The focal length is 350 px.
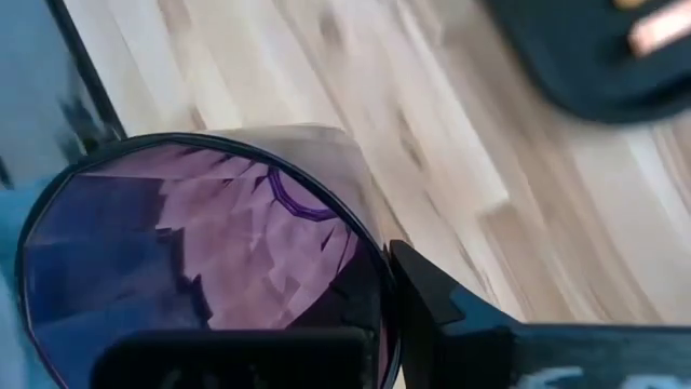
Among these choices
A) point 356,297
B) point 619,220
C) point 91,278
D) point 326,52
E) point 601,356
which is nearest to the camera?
point 601,356

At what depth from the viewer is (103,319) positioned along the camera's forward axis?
10.8cm

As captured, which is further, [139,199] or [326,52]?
[326,52]

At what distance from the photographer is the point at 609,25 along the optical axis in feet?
0.820

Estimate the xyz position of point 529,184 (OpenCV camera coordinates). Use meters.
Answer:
(0.140, -0.009, 0.274)

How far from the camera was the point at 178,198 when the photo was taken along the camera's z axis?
0.423ft

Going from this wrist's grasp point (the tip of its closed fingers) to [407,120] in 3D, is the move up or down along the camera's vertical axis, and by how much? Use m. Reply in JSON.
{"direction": "up", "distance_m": 0.082}

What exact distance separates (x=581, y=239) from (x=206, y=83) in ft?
1.188

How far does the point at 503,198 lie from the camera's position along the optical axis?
280 mm

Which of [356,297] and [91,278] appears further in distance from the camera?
[91,278]

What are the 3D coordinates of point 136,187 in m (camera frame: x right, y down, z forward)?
(-0.070, -0.003, 0.113)

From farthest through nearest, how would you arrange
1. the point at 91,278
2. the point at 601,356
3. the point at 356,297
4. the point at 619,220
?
the point at 619,220 > the point at 91,278 > the point at 356,297 > the point at 601,356

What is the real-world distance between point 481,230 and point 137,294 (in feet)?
0.808

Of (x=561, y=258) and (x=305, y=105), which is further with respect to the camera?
(x=305, y=105)

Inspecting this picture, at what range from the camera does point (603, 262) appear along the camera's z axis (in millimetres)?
264

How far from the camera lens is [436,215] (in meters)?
0.296

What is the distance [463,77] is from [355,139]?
10.2 cm

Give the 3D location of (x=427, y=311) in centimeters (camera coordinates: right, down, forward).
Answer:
(1.4, 2.2, 6.5)

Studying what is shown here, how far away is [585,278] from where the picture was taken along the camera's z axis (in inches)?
10.54

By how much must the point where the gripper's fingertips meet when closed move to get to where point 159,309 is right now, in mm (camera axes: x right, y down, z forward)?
(-78, 21, 13)

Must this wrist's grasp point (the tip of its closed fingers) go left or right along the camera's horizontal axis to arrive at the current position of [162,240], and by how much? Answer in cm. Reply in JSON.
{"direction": "left", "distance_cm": 8.0}

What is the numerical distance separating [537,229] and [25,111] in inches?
22.00

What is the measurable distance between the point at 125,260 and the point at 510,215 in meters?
0.260

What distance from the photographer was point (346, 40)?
0.307 m

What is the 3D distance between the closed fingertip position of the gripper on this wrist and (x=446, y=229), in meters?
0.199

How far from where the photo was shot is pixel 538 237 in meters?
0.275

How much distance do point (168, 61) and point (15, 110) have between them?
0.218 m
